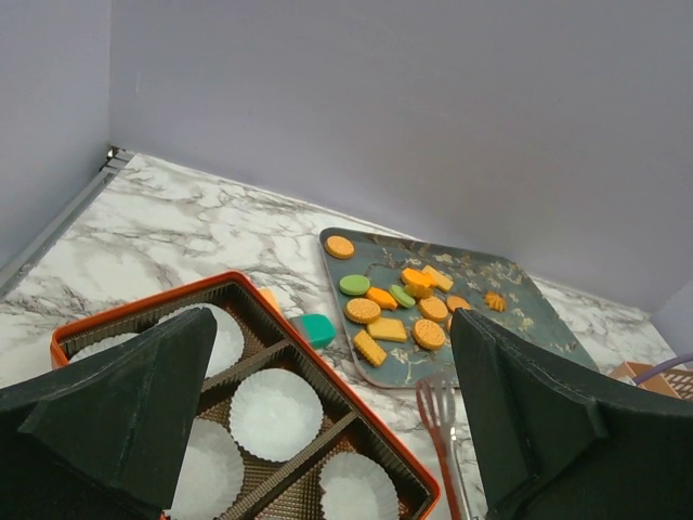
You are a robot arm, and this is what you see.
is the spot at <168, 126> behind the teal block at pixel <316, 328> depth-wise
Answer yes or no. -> yes
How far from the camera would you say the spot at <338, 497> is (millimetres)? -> 392
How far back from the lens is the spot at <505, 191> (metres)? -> 0.780
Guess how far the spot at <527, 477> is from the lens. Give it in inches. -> 3.4
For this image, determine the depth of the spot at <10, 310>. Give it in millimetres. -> 418
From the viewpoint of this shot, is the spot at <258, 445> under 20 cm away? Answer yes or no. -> no
